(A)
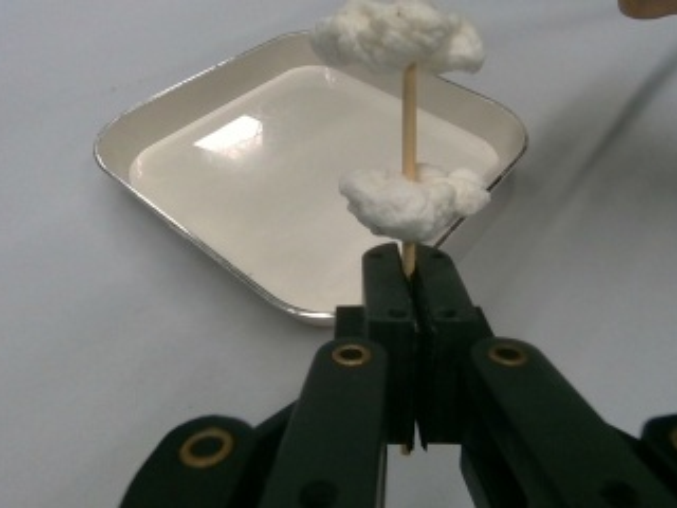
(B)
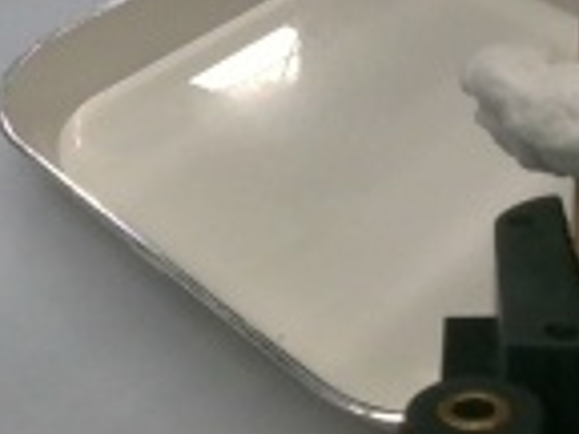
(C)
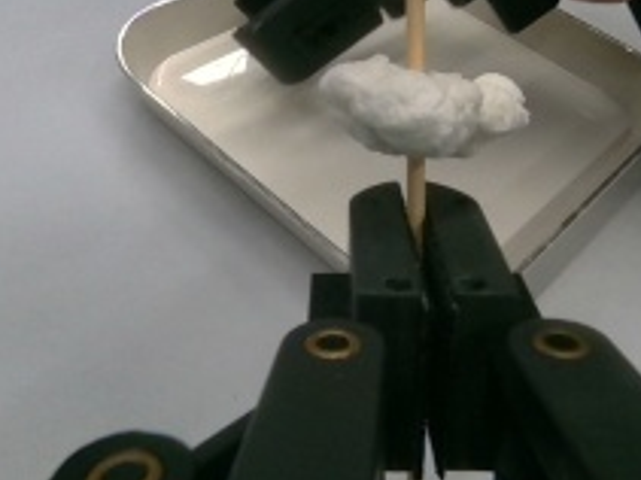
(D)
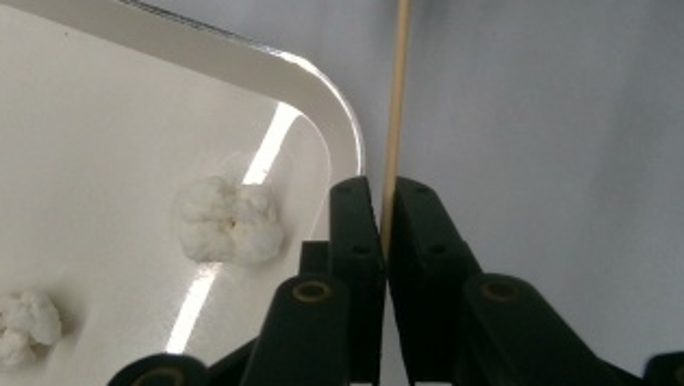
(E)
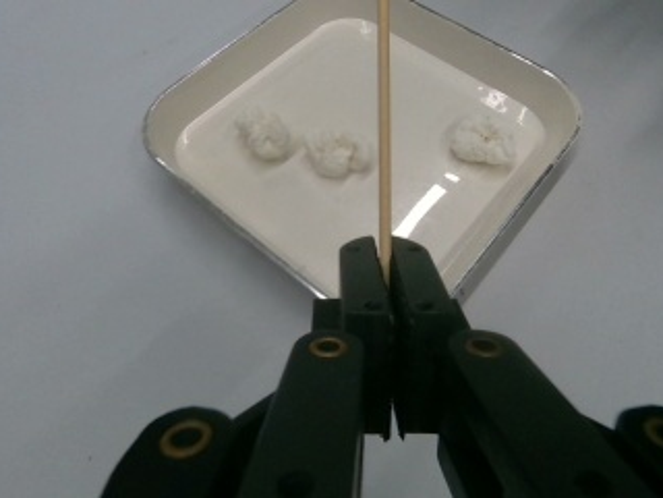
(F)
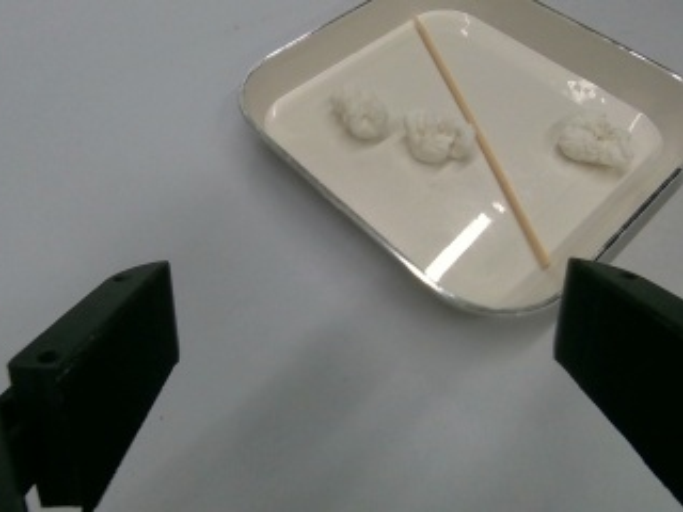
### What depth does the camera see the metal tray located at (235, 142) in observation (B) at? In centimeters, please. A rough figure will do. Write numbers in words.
Twenty-two centimetres

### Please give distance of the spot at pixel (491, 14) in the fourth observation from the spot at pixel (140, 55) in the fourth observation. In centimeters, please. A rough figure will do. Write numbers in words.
Eleven centimetres

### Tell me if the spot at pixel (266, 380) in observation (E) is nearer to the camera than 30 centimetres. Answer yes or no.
Yes

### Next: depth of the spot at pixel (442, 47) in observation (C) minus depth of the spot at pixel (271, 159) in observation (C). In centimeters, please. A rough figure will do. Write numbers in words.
Five centimetres

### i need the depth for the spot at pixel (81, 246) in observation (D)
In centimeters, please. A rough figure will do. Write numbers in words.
Thirteen centimetres

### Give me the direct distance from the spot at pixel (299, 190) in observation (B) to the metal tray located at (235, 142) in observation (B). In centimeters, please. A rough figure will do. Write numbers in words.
Two centimetres

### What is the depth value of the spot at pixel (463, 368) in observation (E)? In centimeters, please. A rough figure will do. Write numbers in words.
Seven centimetres

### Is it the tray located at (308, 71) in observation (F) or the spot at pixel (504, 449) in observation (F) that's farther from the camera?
The tray located at (308, 71) in observation (F)

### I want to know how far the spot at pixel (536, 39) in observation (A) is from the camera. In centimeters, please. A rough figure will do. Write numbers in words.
Thirty centimetres

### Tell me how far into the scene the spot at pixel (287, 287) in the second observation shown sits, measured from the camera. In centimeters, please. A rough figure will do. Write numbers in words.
Nineteen centimetres

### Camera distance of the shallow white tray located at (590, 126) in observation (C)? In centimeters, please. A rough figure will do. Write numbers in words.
Twenty-three centimetres

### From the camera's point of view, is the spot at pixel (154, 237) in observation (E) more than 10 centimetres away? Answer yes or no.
Yes

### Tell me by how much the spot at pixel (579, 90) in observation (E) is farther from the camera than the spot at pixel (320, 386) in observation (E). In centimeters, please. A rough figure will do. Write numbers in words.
Sixteen centimetres

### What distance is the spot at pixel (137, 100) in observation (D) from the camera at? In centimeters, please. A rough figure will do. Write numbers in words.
Fourteen centimetres

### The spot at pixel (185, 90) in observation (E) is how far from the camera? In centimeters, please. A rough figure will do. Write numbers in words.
Twenty centimetres

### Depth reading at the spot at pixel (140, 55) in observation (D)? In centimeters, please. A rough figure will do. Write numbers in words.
Fourteen centimetres

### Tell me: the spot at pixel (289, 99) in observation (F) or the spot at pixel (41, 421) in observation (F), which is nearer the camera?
The spot at pixel (41, 421) in observation (F)

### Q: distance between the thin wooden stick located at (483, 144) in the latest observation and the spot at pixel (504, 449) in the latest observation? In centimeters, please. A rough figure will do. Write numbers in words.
Twelve centimetres

